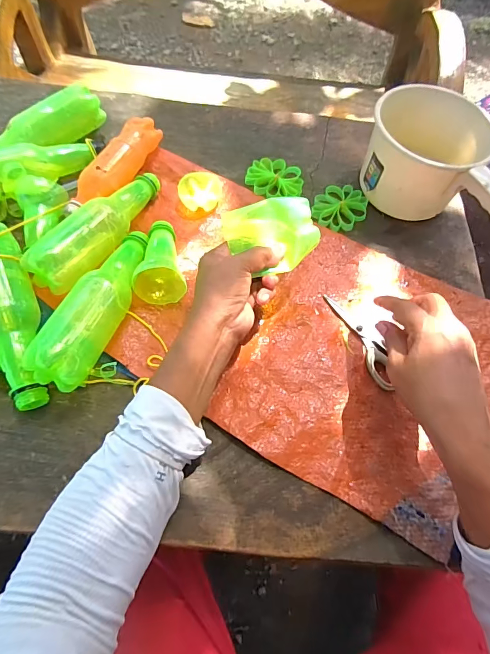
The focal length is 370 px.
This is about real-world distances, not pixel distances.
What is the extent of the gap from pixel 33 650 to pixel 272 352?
0.281 metres

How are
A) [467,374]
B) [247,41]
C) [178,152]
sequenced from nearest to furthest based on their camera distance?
[467,374] → [178,152] → [247,41]

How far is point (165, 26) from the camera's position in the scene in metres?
2.057

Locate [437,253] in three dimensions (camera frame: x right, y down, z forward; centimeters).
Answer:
(25.4, -9.6, 48.0)

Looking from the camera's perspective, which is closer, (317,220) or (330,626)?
(317,220)

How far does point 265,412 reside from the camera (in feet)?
1.215

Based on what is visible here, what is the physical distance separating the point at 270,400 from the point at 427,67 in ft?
3.269

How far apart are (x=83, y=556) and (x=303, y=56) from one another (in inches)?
93.19

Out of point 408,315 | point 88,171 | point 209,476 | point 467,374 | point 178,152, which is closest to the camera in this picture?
point 467,374

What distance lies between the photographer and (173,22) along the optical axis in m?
2.080

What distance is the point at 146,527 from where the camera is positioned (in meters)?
0.292

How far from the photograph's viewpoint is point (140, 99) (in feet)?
1.958

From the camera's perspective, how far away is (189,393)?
0.321 meters

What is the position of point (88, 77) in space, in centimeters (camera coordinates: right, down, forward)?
(-45.4, -72.7, 110.6)

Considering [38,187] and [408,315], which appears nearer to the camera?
[408,315]

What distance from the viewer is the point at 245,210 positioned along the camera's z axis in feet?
1.321

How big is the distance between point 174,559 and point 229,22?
100.97 inches

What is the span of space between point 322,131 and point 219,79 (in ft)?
2.388

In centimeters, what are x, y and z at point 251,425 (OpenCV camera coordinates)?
(0.7, 9.5, 36.4)

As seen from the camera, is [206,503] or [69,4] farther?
[69,4]

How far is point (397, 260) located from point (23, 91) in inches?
24.50

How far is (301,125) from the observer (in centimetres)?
58.7

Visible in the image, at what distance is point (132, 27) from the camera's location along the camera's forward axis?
203.7 cm
